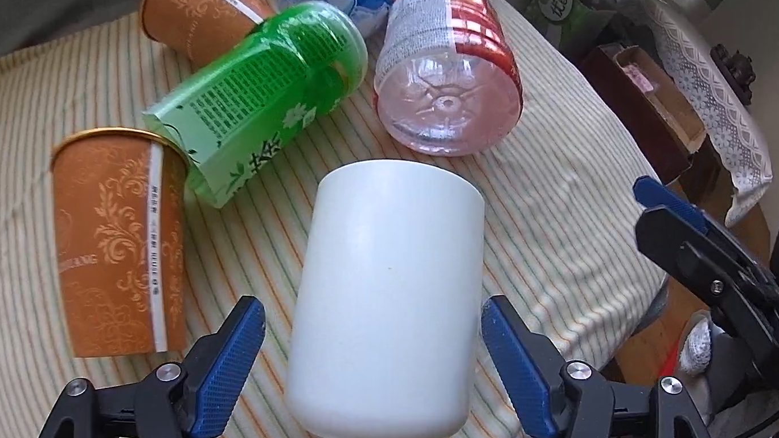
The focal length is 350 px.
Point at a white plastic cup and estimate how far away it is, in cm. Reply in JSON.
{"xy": [388, 311], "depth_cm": 10.2}
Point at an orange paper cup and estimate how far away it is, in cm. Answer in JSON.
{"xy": [119, 180], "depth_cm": 10.7}
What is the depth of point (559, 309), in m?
0.19
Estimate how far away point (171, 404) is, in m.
0.06
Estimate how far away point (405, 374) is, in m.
0.09
